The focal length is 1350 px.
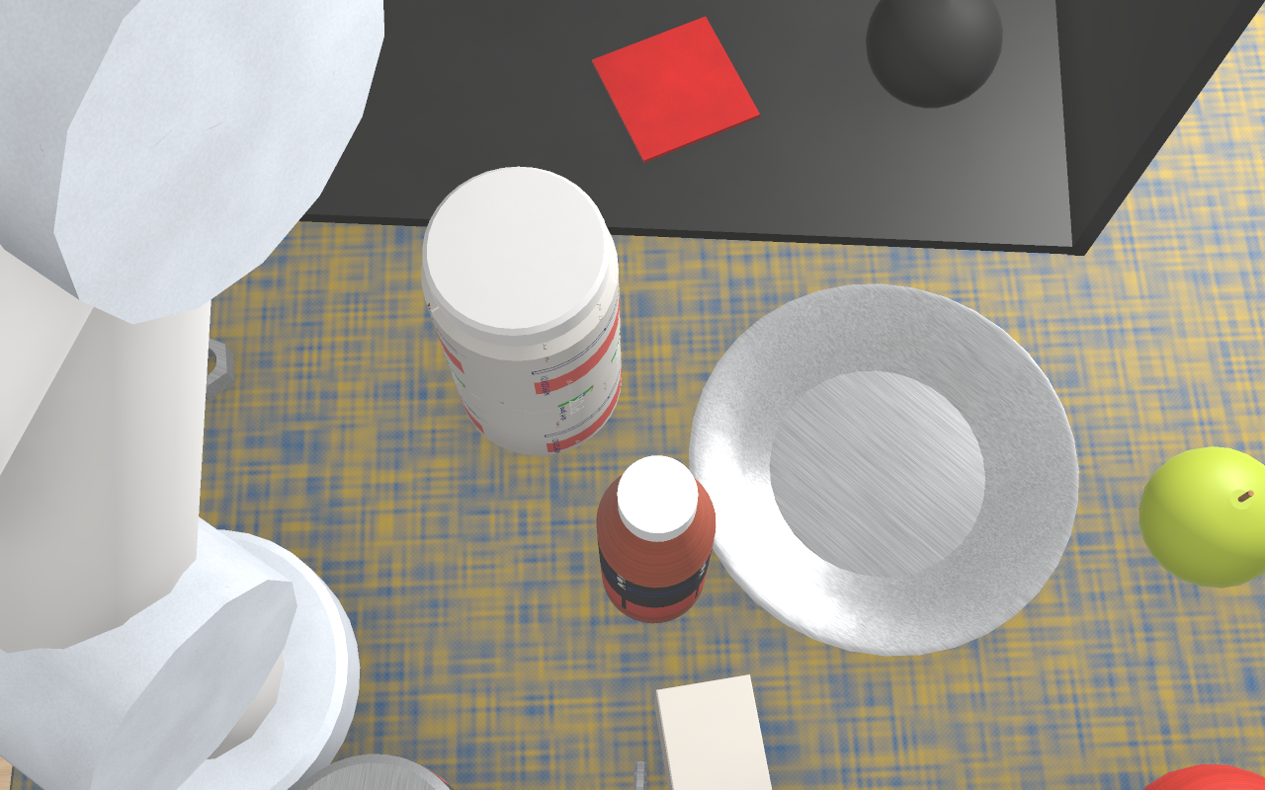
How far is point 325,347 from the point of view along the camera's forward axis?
2.181 feet

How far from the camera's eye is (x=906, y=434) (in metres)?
0.644

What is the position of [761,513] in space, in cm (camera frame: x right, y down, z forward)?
(6.0, 5.5, 62.7)

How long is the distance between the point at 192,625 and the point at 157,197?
0.182 metres

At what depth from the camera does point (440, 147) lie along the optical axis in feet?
2.274

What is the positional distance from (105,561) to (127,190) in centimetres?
15.6

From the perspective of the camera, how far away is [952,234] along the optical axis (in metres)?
0.675

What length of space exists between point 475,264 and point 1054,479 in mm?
289

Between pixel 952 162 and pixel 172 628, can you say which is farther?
pixel 952 162

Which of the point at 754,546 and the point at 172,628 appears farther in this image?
the point at 754,546

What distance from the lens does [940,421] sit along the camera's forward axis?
64.6 cm

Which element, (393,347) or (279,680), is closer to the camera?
(279,680)

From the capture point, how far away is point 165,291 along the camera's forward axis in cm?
29.1

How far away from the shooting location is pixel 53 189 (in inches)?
9.56

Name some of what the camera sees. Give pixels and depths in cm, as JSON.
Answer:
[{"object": "ball", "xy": [933, 48], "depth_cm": 64.5}, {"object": "bottle", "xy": [655, 539], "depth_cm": 50.6}]

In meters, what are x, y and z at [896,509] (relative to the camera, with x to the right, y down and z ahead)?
(0.123, 0.053, 0.632)

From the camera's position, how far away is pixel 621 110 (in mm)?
697

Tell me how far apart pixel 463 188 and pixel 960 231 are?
0.273 meters
